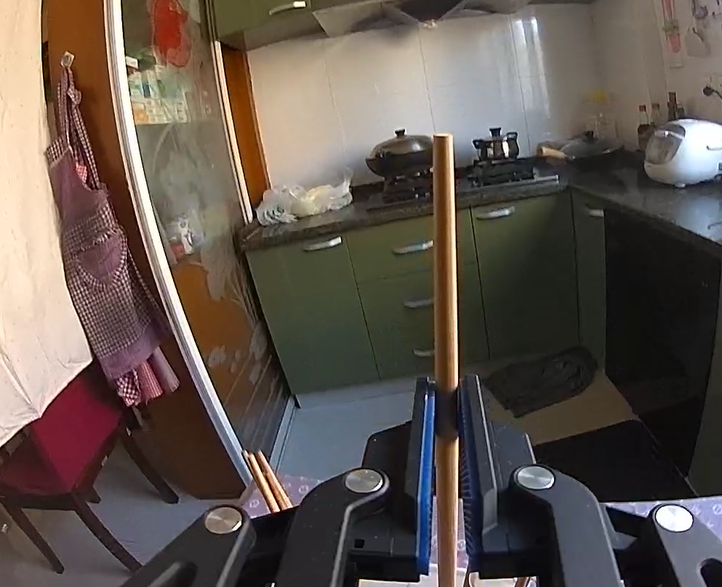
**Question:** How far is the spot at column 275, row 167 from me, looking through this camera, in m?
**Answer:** 2.097 m

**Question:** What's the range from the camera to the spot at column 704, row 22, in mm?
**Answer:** 1025 mm

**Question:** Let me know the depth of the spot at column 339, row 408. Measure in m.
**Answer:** 1.918 m

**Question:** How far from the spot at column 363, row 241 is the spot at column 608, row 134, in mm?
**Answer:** 1184 mm

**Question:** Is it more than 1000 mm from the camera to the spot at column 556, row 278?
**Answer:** yes

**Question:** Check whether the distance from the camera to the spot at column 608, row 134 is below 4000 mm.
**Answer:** yes

